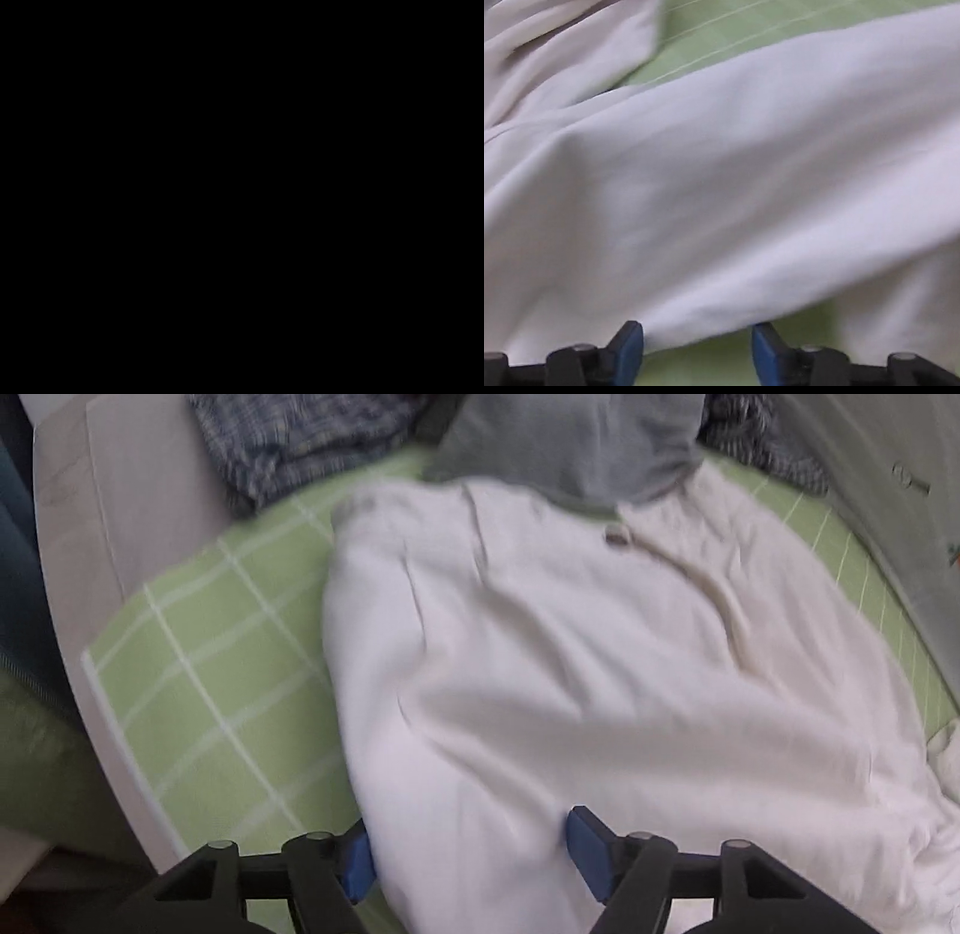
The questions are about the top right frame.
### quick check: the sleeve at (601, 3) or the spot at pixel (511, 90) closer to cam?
spot at pixel (511, 90)

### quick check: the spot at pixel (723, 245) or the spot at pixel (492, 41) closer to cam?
spot at pixel (723, 245)

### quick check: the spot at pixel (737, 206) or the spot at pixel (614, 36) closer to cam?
spot at pixel (737, 206)

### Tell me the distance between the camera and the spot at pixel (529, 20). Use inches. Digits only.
14.1

